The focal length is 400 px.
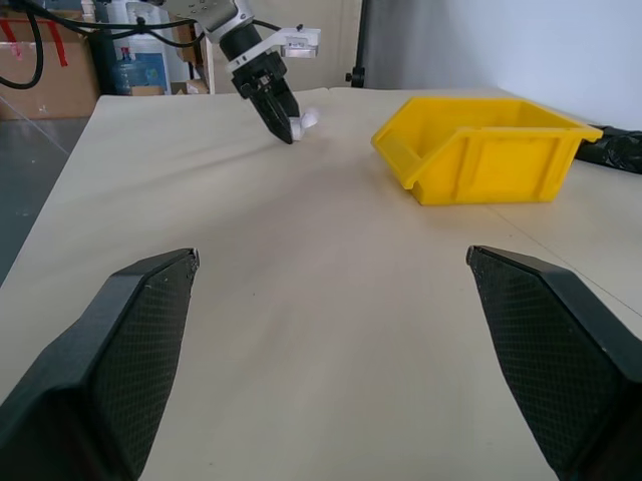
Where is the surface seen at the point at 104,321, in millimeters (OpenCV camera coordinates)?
(-34, 13, 63)

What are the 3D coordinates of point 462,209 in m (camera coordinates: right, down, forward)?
(0.145, -0.030, 0.387)

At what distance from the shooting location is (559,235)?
350 millimetres

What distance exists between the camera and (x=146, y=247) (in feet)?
1.020

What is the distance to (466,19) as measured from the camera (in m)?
0.885

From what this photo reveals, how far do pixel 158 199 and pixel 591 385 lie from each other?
378mm

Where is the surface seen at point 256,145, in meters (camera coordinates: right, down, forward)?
(-0.077, -0.124, 0.515)

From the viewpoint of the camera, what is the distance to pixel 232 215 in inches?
14.05

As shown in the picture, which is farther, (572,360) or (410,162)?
(410,162)

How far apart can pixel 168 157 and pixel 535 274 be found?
464 millimetres

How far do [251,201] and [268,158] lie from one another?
115mm

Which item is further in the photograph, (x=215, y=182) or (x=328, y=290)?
(x=215, y=182)

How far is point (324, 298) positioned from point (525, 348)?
0.193m

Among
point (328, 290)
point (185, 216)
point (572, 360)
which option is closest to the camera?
point (572, 360)

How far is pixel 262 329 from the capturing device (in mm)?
239

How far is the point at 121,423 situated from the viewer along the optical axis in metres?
0.062

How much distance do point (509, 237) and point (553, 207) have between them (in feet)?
0.311

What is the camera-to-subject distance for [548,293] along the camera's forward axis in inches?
2.76

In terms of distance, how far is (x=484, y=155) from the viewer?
1.184 feet

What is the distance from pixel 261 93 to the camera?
17.90 inches

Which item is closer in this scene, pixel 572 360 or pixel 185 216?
pixel 572 360

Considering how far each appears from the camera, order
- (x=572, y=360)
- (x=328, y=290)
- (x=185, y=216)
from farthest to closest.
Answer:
(x=185, y=216) → (x=328, y=290) → (x=572, y=360)

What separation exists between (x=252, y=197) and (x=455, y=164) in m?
0.196
